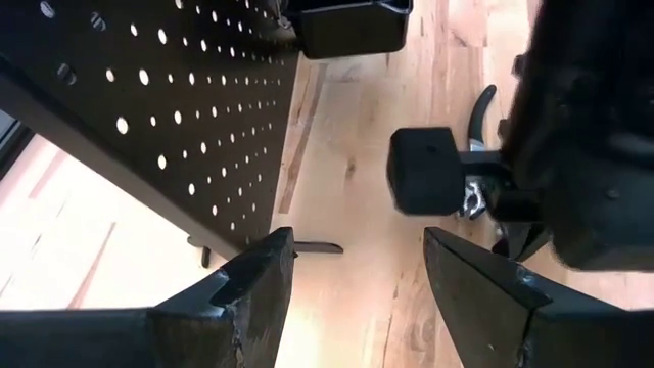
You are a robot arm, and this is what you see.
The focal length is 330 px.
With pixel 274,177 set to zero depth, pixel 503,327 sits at -230 millimeters.
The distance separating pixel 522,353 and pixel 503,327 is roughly 6 millimeters.
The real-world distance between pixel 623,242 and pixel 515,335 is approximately 78 millimeters.
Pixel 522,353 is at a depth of 62 millimeters.
